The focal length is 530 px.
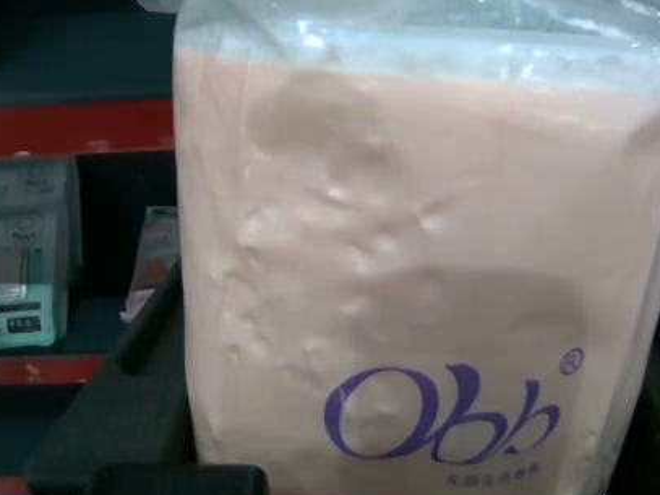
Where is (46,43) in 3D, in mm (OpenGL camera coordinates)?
(-251, 181, -471)

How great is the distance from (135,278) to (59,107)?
0.412 metres

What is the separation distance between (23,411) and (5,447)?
5.6 centimetres

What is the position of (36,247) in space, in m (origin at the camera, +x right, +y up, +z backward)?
(-0.418, 0.000, -0.767)

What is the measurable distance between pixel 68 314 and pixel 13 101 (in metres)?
0.463

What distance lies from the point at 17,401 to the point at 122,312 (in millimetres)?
280

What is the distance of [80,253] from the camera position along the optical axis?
82.7 cm

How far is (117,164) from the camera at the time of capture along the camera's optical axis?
840mm

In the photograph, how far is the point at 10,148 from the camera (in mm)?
428

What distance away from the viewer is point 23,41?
47.4cm

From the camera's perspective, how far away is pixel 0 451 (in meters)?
0.857

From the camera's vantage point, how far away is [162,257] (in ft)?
2.634

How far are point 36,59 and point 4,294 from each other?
43.0 cm

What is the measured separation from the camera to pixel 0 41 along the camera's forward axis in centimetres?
47.5

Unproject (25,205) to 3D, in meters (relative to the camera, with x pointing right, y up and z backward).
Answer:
(-0.445, 0.062, -0.785)

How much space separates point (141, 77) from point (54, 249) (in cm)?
44.0

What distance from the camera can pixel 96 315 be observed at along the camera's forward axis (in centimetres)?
79.9

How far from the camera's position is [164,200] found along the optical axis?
88.1 cm
